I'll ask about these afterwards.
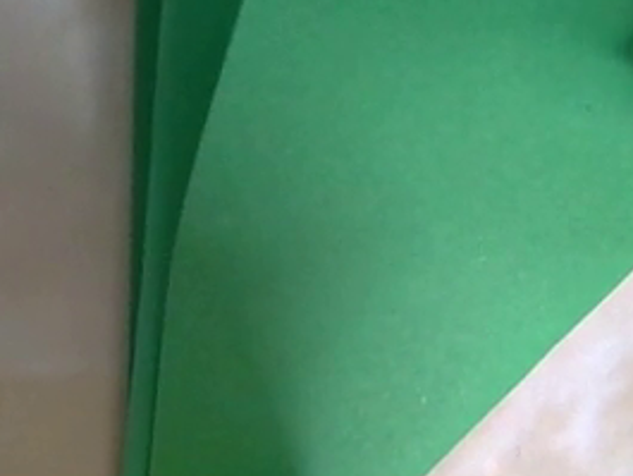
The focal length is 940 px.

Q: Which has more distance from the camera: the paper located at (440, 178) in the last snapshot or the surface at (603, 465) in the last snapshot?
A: the surface at (603, 465) in the last snapshot
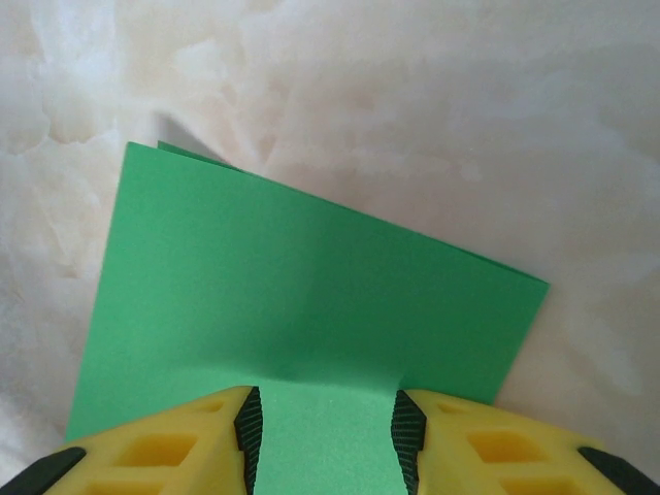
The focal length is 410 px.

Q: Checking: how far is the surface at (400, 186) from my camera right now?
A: around 7.9 cm
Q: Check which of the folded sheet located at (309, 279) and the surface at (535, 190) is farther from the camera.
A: the folded sheet located at (309, 279)
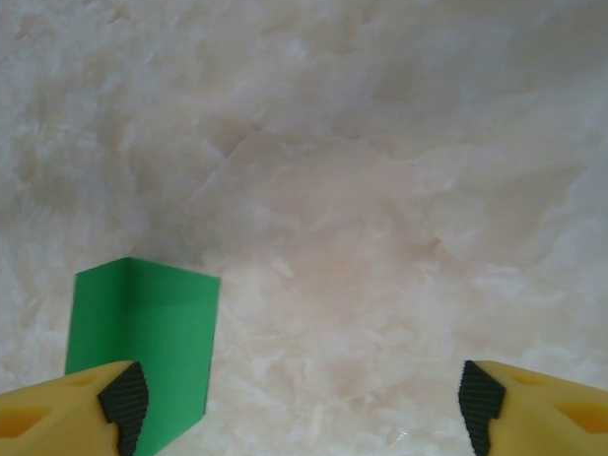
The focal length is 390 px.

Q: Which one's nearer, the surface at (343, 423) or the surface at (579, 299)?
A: the surface at (579, 299)
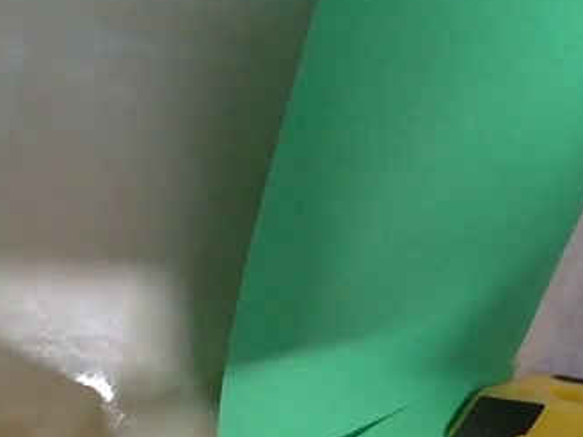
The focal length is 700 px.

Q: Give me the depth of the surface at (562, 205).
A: around 15.1 cm
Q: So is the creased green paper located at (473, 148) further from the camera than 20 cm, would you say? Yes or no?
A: no
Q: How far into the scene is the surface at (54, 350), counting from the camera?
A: around 8.4 cm
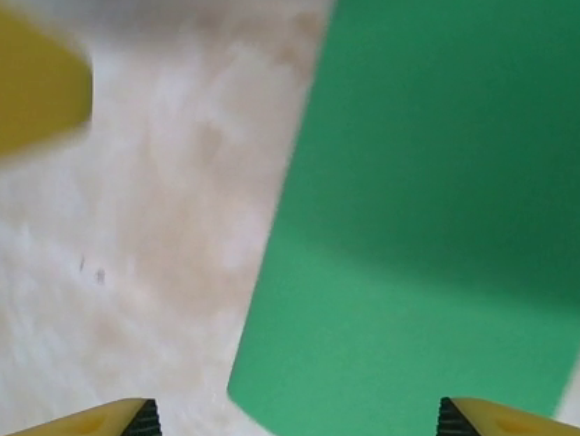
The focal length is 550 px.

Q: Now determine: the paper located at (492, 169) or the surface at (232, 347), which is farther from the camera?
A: the surface at (232, 347)
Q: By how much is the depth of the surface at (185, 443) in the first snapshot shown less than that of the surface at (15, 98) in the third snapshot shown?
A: 32.0 cm
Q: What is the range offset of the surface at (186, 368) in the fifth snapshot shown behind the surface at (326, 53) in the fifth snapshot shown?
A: around 3.1 cm
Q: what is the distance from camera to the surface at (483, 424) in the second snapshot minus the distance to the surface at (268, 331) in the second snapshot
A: around -2.9 cm
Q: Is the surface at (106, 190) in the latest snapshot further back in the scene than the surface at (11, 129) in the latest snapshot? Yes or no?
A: yes
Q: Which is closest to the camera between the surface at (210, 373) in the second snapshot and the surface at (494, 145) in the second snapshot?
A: the surface at (494, 145) in the second snapshot
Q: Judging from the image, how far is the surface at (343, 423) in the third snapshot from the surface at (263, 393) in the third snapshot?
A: around 5.4 cm
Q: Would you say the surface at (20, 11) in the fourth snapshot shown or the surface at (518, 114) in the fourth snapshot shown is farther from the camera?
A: the surface at (518, 114) in the fourth snapshot shown
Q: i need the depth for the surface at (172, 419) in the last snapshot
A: around 20.0 cm
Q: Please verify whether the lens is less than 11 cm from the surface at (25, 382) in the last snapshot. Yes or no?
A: no
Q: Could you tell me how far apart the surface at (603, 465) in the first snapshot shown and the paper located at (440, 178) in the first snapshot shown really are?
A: around 5.9 cm
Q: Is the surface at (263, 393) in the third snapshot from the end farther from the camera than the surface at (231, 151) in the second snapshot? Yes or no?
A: yes
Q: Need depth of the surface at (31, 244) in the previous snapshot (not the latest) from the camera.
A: around 7.8 cm
